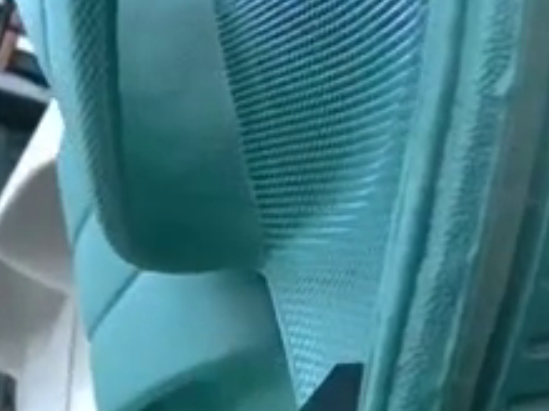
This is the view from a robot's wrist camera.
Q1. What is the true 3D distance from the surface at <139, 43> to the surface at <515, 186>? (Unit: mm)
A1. 93 millimeters

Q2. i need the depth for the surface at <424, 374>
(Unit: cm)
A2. 6.4 centimeters

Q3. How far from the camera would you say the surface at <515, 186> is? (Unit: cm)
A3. 5.9 centimeters

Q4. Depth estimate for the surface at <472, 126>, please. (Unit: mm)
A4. 58 millimeters

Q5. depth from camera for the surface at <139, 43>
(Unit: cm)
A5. 13.9 centimeters

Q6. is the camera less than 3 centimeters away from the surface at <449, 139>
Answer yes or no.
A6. no

